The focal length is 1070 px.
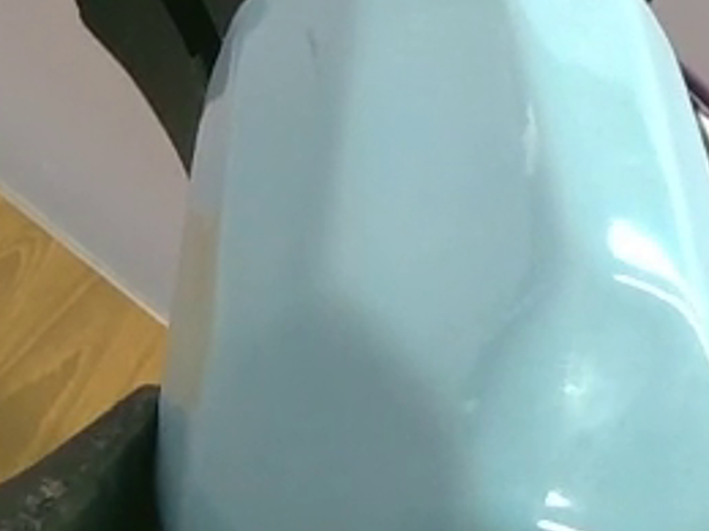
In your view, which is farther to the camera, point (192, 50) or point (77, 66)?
point (77, 66)

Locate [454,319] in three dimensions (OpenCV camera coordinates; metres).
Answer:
(0.010, 0.005, 0.104)

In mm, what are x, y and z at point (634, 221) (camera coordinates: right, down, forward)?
(31, -5, 115)

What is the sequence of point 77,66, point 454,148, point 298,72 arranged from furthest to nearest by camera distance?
point 77,66 → point 298,72 → point 454,148

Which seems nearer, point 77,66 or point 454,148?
point 454,148

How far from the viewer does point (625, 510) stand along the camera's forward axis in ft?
0.32

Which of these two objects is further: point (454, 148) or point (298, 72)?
point (298, 72)

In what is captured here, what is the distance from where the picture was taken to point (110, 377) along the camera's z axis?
790 millimetres

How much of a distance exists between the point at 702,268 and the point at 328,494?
5.0cm

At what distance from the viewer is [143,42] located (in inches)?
10.50

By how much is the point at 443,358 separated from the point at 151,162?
0.78 meters

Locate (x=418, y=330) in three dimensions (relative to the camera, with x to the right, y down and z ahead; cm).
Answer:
(0.6, 0.6, 10.4)

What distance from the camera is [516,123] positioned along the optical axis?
0.12 metres

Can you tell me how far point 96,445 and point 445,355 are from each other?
0.157ft

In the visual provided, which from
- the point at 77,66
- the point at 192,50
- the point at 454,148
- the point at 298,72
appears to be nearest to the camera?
the point at 454,148

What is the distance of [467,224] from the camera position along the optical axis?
112mm

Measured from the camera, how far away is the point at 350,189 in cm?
11.6

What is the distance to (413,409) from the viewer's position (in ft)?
0.33

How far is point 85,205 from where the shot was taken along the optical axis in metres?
0.89

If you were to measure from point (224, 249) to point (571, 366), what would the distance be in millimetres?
43

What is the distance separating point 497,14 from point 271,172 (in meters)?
0.04

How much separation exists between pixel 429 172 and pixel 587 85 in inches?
1.09

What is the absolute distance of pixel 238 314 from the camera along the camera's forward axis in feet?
0.38
